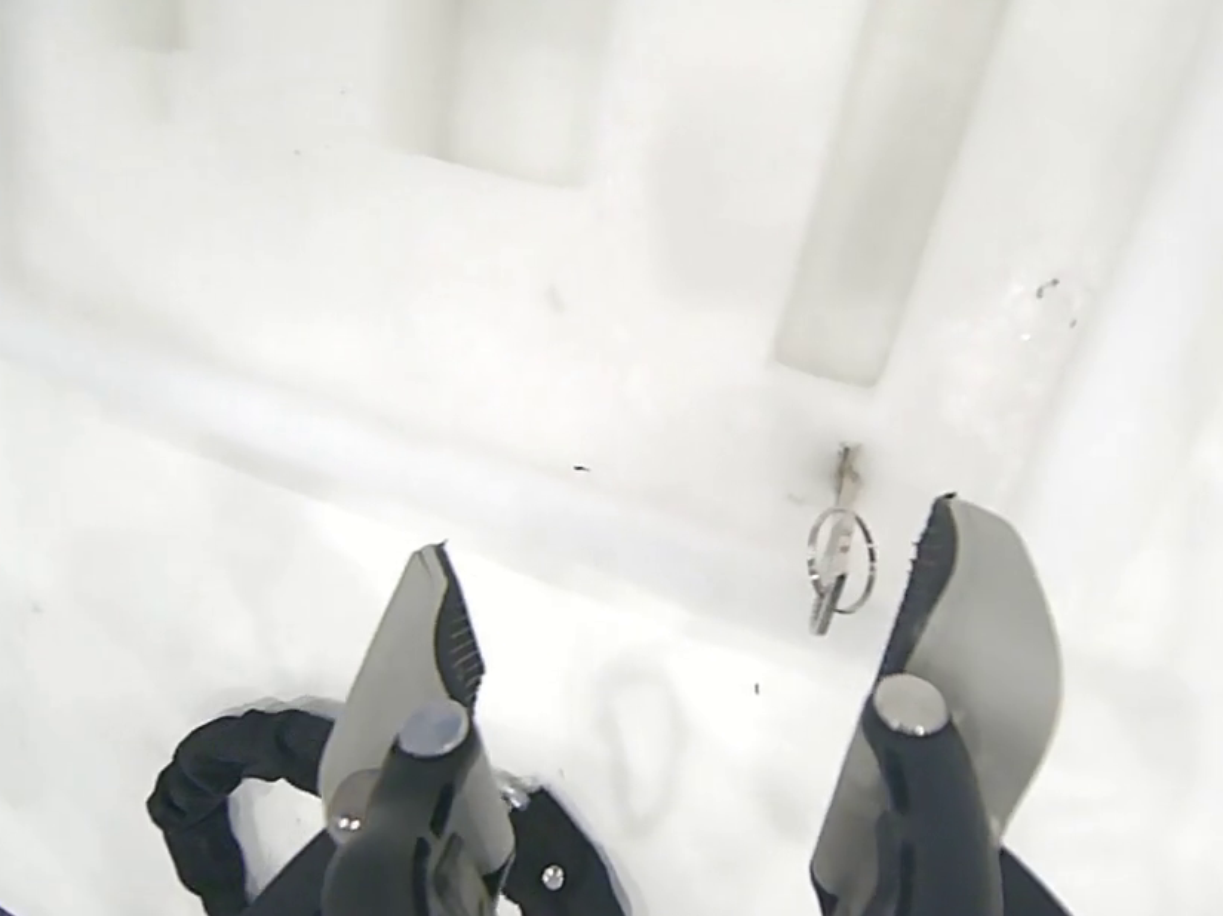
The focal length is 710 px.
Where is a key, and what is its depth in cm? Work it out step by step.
Pixel: (836, 552)
Edges: (842, 445), (842, 615)
Size in pixels = 615 − 445 = 170 px
Physical size ≈ 3.9 cm
Depth = focal length × physical size ÷ size in pixels = 710 × 3.9 ÷ 170 = 16.3 cm
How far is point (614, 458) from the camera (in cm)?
16.8
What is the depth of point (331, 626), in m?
0.25
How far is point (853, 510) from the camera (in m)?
0.16
